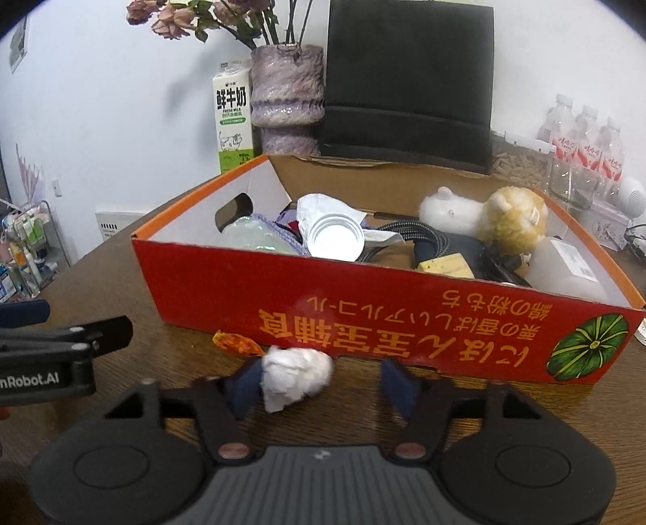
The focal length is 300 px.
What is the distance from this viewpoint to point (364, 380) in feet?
0.548

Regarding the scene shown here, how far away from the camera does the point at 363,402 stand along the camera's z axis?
6.12 inches

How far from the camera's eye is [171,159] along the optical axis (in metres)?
0.693

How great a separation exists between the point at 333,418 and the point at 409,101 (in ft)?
1.422

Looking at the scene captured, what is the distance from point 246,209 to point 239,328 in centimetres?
14.8

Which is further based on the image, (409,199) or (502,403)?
(409,199)

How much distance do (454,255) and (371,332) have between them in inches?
3.19

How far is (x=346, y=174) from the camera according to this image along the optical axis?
332 millimetres

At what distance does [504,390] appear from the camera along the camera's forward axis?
7.7 centimetres

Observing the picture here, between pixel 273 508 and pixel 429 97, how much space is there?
480mm

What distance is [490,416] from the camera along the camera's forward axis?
2.58 inches

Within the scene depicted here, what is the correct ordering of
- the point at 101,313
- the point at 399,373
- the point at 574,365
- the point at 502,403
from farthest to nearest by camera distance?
the point at 101,313, the point at 574,365, the point at 399,373, the point at 502,403

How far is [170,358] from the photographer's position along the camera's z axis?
0.178 meters

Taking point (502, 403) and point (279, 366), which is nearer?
point (502, 403)

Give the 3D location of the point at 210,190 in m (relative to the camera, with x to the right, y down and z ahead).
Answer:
(-0.098, -0.087, 0.235)

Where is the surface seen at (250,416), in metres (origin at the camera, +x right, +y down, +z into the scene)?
(-0.039, 0.067, 0.147)

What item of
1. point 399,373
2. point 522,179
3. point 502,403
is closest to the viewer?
point 502,403

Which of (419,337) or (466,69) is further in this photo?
(466,69)

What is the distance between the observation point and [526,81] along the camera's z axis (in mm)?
347

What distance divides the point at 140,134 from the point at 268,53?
1.809ft

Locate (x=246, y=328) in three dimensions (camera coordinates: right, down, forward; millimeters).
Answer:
(-47, 22, 178)

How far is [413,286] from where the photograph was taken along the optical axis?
0.427ft

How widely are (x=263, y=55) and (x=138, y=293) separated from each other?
41.5 centimetres
